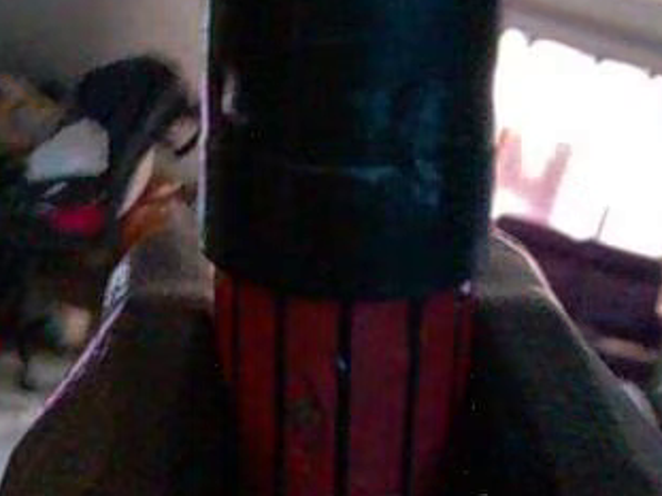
Q1. From where this photo was taken, how far away is the point at [269, 426]?
1) 4.1 cm 2) 6.5 cm
A1. 2

Q2. How far away does the point at [271, 390] sit from the point where this was shot?
1) 12.6 cm 2) 6.5 cm 3) 24.6 cm 4) 48.0 cm
A2. 2

Q3. Report the depth value at the point at [339, 207].
1) 4.2 cm 2) 6.2 cm
A3. 2

Q4. camera to the point at [624, 411] distance pls
1) 3.9 cm 2) 6.5 cm
A4. 2

Q5. What's the 3D distance the point at [269, 426] to the point at [624, 411]?
1) 2.6 cm 2) 4.6 cm
A5. 1

Q6. Roughly how far is the point at [218, 335] from the point at [339, 207] in the actual scene?
A6. 1.4 cm.

Q7. Give me the range from the camera to the point at [218, 335].
1) 11.9 cm 2) 6.7 cm 3) 3.8 cm
A7. 2

